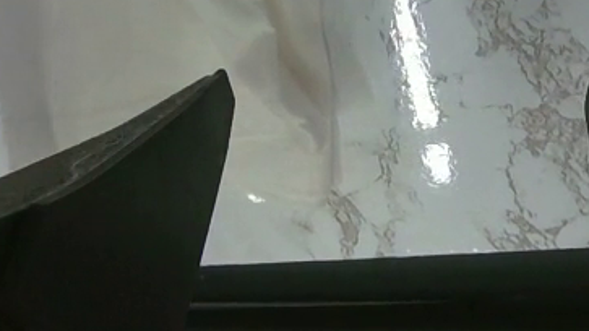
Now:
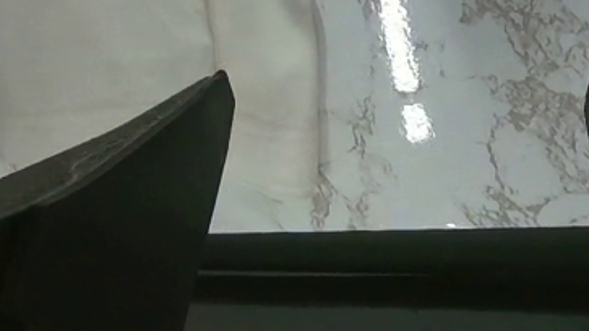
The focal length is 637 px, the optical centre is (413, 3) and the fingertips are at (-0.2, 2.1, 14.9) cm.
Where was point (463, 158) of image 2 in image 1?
[483, 183]
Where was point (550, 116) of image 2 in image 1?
[564, 141]
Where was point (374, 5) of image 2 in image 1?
[396, 42]
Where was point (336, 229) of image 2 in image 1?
[365, 257]
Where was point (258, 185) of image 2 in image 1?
[290, 215]
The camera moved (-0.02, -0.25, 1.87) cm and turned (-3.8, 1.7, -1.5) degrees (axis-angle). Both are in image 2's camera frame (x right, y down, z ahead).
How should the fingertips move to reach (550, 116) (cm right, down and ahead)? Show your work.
Same point in image 1: (564, 141)
Lens distortion: small
Without the rotation = (564, 141) rotated by (3.8, -1.7, 1.5) degrees = (539, 100)
Parallax in y = 100 - 116 = -16 px
Pixels from centre = 100 - 3 = 97 px
Depth = (focal length × move down - pixels from centre × move ahead) / parallax = (637 × (-0.25) - 97 × 1.87) / (-16) = (-159.25 - 181.39) / (-16) = -340.64 / (-16) = 21.3 cm
Right of the camera = (x - centre x) × depth / focal length = (550 - 413) × 21.3 / 637 = 4.6 cm
Down from the camera = (y - centre y) × depth / focal length = (116 - 3) × 21.3 / 637 = 3.8 cm
From the fingertips = (right, down, depth) - fingertips = (4.6, 3.8, 21.3) - (-0.2, 2.1, 14.9) = (4.8, 1.7, 6.4) cm
Would closing now pinch that exact spot? no
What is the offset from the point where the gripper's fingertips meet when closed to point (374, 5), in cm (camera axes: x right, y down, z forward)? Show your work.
Same point in image 1: (396, 42)
Lens distortion: small
Without the rotation = (396, 42) rotated by (3.8, -1.7, 1.5) degrees = (377, -1)
Parallax in y = -1 - 5 = -6 px, too small to triangulate
Estimated depth ≈ 22.6 cm
Right of the camera = (x - centre x) × depth / focal length = (374 - 413) × 22.6 / 637 = -1.4 cm
Down from the camera = (y - centre y) × depth / focal length = (5 - 3) × 22.6 / 637 = 0.1 cm
From the fingertips = (right, down, depth) - fingertips = (-1.4, 0.1, 22.6) - (-0.2, 2.1, 14.9) = (-1.2, -2.0, 7.7) cm
Would closing now pinch that exact spot? no
